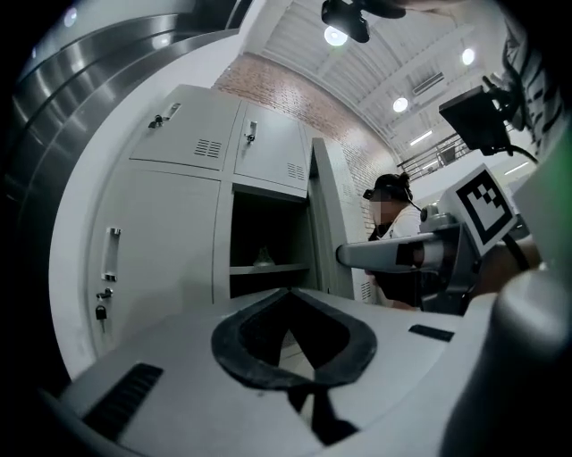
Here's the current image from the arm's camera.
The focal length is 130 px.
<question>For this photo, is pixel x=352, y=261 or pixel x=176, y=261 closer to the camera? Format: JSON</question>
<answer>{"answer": "pixel x=352, y=261"}</answer>
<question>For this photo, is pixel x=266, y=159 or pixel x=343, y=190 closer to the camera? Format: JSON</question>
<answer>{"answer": "pixel x=266, y=159"}</answer>
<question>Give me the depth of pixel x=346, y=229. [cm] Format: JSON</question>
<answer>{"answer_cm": 50.6}</answer>
